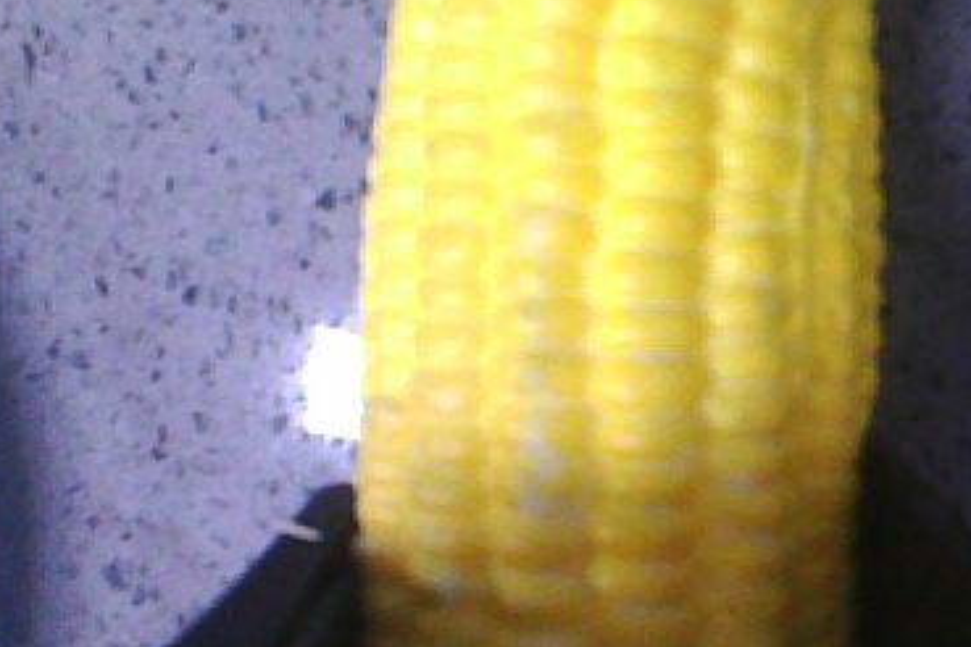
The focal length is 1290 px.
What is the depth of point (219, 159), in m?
0.163
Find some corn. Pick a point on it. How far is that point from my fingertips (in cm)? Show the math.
Where the fingertips would meet: pixel (627, 577), depth ≈ 11.7 cm
Corn: pixel (622, 251), depth ≈ 9.7 cm
Ahead = object depth - fingertip depth = 9.7 - 11.7 = -2.0 cm
Right of the fingertips ≈ -0.1 cm
Down from the fingertips ≈ -3.0 cm
Total distance = sqrt(ahead^2 + right^2 + down^2) = sqrt((-2.0)^2 + (-0.1)^2 + (-3.0)^2) = 3.6 cm
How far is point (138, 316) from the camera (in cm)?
16.7
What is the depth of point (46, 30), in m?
0.170
